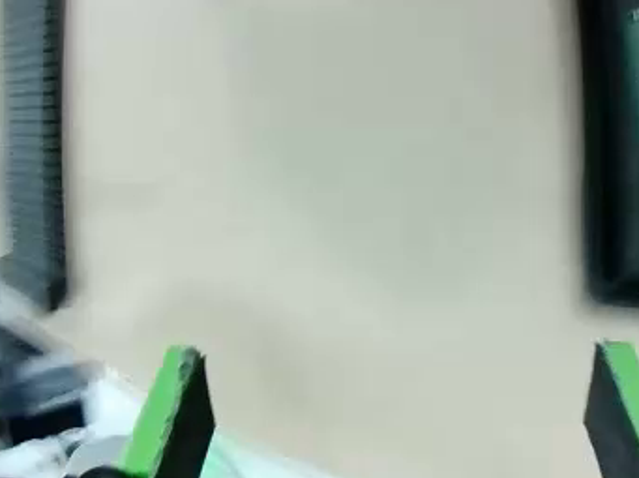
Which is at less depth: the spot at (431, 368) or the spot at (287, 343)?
The spot at (431, 368)
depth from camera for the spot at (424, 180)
398 millimeters
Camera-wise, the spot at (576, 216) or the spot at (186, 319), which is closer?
The spot at (576, 216)
